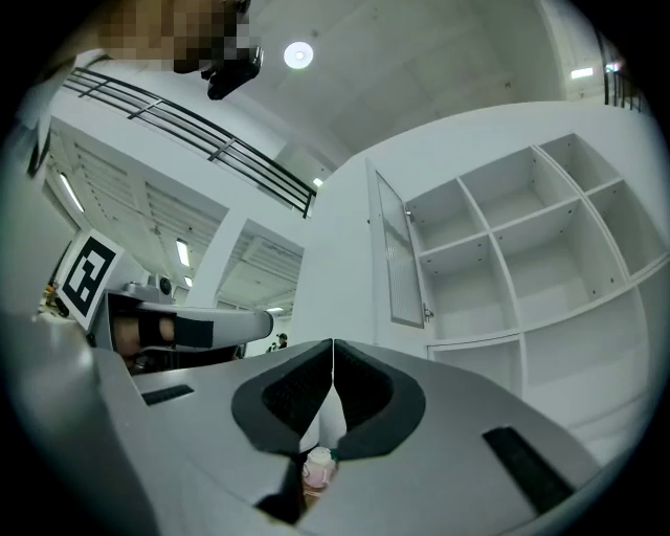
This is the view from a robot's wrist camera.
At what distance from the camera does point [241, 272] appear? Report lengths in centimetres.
303.7
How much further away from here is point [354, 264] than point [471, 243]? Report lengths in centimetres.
72.7
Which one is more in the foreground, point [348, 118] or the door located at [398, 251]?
door located at [398, 251]
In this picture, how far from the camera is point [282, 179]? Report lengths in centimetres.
227.7
